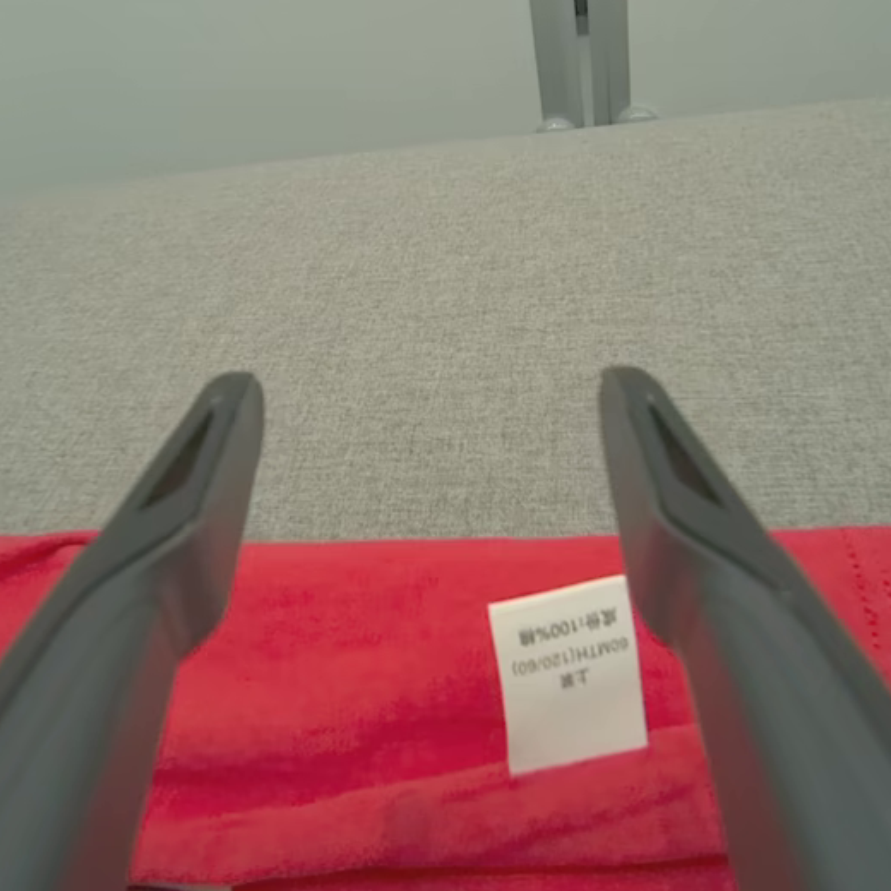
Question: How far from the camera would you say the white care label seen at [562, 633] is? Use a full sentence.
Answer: The white care label seen at [562, 633] is at a depth of 0.150 meters.

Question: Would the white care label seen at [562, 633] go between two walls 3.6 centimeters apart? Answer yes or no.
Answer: yes

